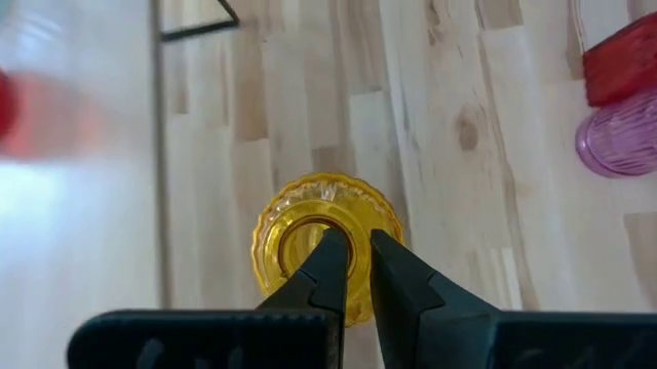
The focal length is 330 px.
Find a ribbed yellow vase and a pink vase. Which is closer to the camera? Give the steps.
Ribbed yellow vase: pixel (326, 200), depth ≈ 11.5 cm
Pink vase: pixel (617, 132), depth ≈ 25.1 cm
Comparison: 11.5 < 25.1
Answer: ribbed yellow vase
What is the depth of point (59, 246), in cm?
20.9
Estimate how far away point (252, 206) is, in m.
0.345
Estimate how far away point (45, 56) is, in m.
0.226
